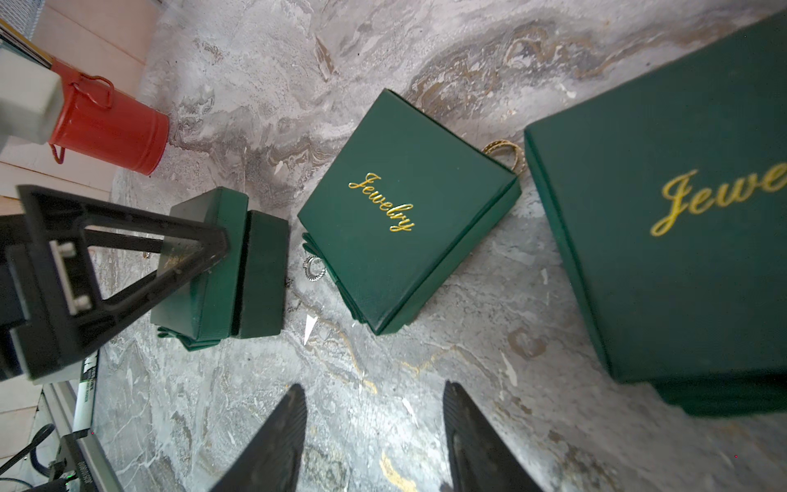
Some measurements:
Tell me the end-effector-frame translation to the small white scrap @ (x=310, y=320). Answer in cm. left: 4.9 / down: 4.4 / forward: 8.7
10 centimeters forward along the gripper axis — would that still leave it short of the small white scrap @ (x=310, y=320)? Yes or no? No.
